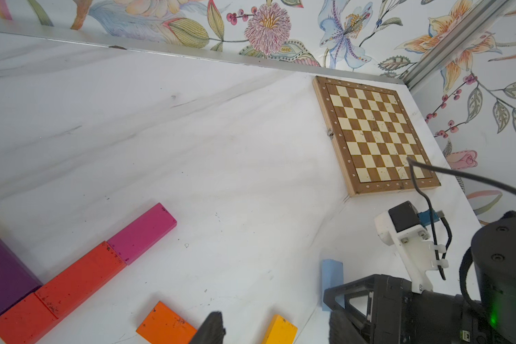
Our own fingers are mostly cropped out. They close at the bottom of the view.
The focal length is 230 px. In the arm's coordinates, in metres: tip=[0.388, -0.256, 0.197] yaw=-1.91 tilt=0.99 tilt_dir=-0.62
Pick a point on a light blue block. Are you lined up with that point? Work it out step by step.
Light blue block: at (331, 266)
Going straight down, the gripper lands at: (210, 321)
Offset right in the image ~ 0.148 m
Offset up in the image ~ 0.061 m
Image right, in the arm's axes = (cos(yaw), sin(yaw)) = (cos(-1.91), sin(-1.91)) = (-0.333, -0.943)
Image up, in the arm's axes = (-sin(yaw), cos(yaw)) = (0.943, -0.333)
Move = offset right * image right + offset up * image up = 0.148 * (-0.333, -0.943) + 0.061 * (0.943, -0.333) = (0.008, -0.160) m
New position = tip + move = (0.388, -0.256) + (0.008, -0.160) = (0.396, -0.416) m
Length of the move = sqrt(0.008**2 + (-0.160)**2) = 0.160 m
Lined up (within 0.02 m)? 0.160 >= 0.02, so no
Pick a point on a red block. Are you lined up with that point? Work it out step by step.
Red block: at (74, 285)
Going straight down, the gripper lands at: (210, 321)
Offset right in the image ~ -0.123 m
Offset up in the image ~ 0.028 m
Image right, in the arm's axes = (cos(yaw), sin(yaw)) = (cos(-1.91), sin(-1.91)) = (-0.333, -0.943)
Image up, in the arm's axes = (-sin(yaw), cos(yaw)) = (0.943, -0.333)
Move = offset right * image right + offset up * image up = -0.123 * (-0.333, -0.943) + 0.028 * (0.943, -0.333) = (0.067, 0.107) m
New position = tip + move = (0.388, -0.256) + (0.067, 0.107) = (0.455, -0.149) m
Length of the move = sqrt(0.067**2 + 0.107**2) = 0.126 m
Lined up (within 0.02 m)? 0.126 >= 0.02, so no
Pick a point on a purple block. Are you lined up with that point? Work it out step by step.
Purple block: at (3, 268)
Going straight down, the gripper lands at: (210, 321)
Offset right in the image ~ -0.175 m
Offset up in the image ~ 0.038 m
Image right, in the arm's axes = (cos(yaw), sin(yaw)) = (cos(-1.91), sin(-1.91)) = (-0.333, -0.943)
Image up, in the arm's axes = (-sin(yaw), cos(yaw)) = (0.943, -0.333)
Move = offset right * image right + offset up * image up = -0.175 * (-0.333, -0.943) + 0.038 * (0.943, -0.333) = (0.094, 0.152) m
New position = tip + move = (0.388, -0.256) + (0.094, 0.152) = (0.482, -0.104) m
Length of the move = sqrt(0.094**2 + 0.152**2) = 0.179 m
Lined up (within 0.02 m)? 0.179 >= 0.02, so no
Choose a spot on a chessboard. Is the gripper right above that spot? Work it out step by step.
Chessboard: at (375, 138)
Going straight down, the gripper lands at: (210, 321)
Offset right in the image ~ 0.278 m
Offset up in the image ~ 0.300 m
Image right, in the arm's axes = (cos(yaw), sin(yaw)) = (cos(-1.91), sin(-1.91)) = (-0.333, -0.943)
Image up, in the arm's axes = (-sin(yaw), cos(yaw)) = (0.943, -0.333)
Move = offset right * image right + offset up * image up = 0.278 * (-0.333, -0.943) + 0.300 * (0.943, -0.333) = (0.190, -0.362) m
New position = tip + move = (0.388, -0.256) + (0.190, -0.362) = (0.578, -0.618) m
Length of the move = sqrt(0.190**2 + (-0.362)**2) = 0.409 m
Lined up (within 0.02 m)? 0.409 >= 0.02, so no
